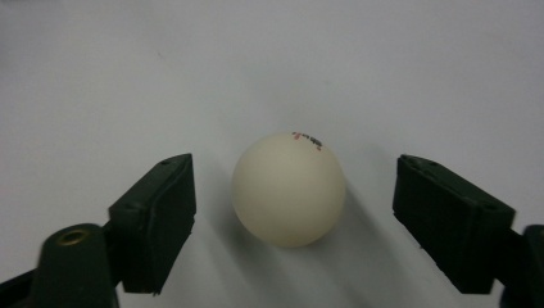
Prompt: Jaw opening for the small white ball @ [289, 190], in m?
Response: 0.037

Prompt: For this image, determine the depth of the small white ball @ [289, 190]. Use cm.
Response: 8.2

